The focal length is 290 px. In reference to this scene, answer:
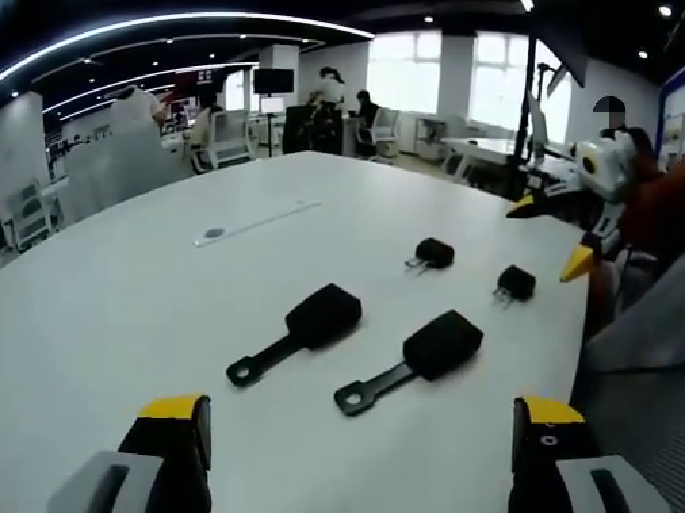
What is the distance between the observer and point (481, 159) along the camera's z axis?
196.7 centimetres

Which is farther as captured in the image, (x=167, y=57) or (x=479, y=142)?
(x=167, y=57)

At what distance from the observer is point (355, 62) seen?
488.8cm

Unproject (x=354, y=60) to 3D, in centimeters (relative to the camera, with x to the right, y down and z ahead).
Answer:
(17.9, -402.9, 489.1)

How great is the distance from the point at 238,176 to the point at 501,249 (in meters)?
0.817

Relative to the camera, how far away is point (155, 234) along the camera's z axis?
532 millimetres

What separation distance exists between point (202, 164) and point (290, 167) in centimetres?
201.2

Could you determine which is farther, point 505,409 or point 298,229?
point 298,229

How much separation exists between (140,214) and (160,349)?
1.850ft

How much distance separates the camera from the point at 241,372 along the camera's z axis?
249 millimetres

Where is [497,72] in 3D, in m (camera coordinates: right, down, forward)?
(2.284, -2.808, 3.205)

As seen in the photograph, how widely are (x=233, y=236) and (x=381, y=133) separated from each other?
3611 millimetres

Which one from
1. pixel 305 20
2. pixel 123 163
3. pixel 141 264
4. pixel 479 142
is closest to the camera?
pixel 141 264

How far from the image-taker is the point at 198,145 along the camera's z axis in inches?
94.40

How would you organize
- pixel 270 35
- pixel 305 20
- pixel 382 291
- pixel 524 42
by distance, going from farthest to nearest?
1. pixel 270 35
2. pixel 305 20
3. pixel 524 42
4. pixel 382 291

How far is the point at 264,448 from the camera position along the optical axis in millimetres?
187

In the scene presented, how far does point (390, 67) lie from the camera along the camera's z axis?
4464 millimetres

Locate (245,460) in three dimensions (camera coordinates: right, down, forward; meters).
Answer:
(-0.079, 0.160, 0.175)

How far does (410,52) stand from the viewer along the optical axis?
4.066 metres

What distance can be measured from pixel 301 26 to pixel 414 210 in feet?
18.947

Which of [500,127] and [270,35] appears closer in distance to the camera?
[500,127]

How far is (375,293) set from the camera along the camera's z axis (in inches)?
14.36

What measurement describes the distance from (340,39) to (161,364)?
6595 millimetres
